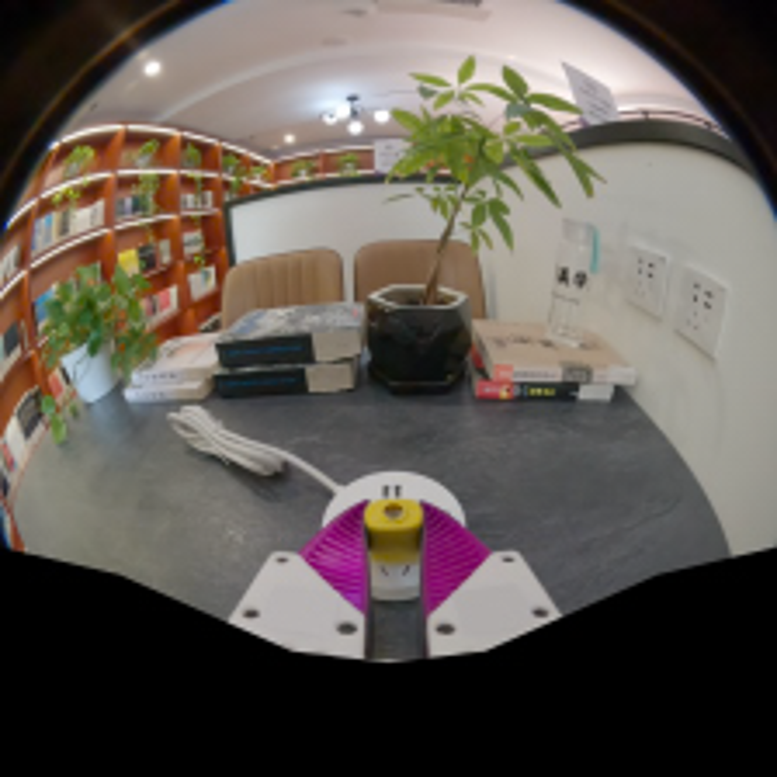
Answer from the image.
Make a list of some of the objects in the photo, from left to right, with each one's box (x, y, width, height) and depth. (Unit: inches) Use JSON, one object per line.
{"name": "thick book", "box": [125, 378, 87, 24], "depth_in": 15.4}
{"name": "thick book", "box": [132, 333, 87, 52], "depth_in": 16.5}
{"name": "thick book", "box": [215, 302, 149, 66], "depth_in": 14.4}
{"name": "thick book", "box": [215, 357, 146, 42], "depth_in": 15.4}
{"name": "brown chair", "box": [222, 250, 121, 80], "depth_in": 33.2}
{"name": "green potted plant", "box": [291, 160, 28, 20], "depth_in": 141.4}
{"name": "green potted plant", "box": [336, 153, 25, 24], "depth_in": 140.6}
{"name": "brown chair", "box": [354, 239, 132, 80], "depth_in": 34.6}
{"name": "black plant pot", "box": [368, 284, 104, 108], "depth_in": 13.5}
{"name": "white paper sign", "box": [375, 139, 34, 34], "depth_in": 44.2}
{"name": "thick book", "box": [472, 319, 166, 66], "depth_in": 14.7}

